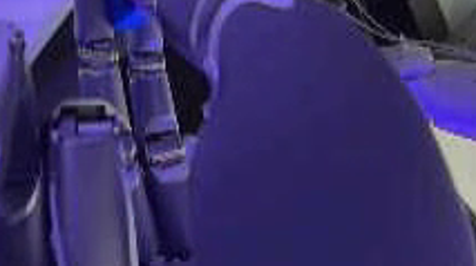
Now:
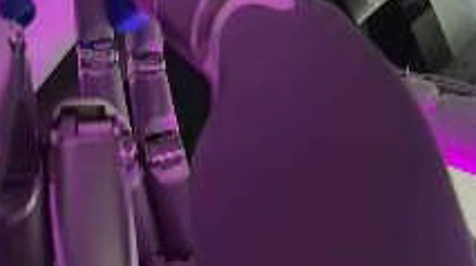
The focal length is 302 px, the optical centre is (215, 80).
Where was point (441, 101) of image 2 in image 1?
[435, 67]
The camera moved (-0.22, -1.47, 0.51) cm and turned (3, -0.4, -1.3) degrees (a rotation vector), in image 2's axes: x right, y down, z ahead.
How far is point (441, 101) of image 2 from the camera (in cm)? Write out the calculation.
Match in image 1: (435, 67)
Lens distortion: too large to triangulate
Depth ≈ 39.9 cm
